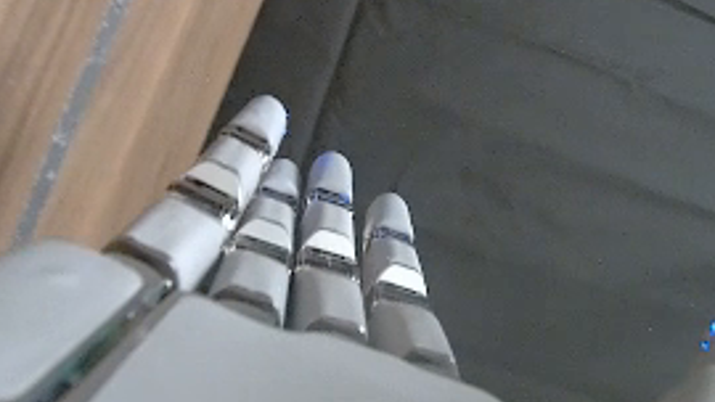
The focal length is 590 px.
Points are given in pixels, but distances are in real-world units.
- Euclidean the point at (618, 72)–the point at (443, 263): 9.6 inches
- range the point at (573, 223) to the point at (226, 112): 13.4 inches
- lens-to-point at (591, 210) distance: 22.1 inches
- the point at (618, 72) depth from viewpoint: 22.1 inches
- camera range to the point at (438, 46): 21.6 inches
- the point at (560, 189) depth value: 22.0 inches
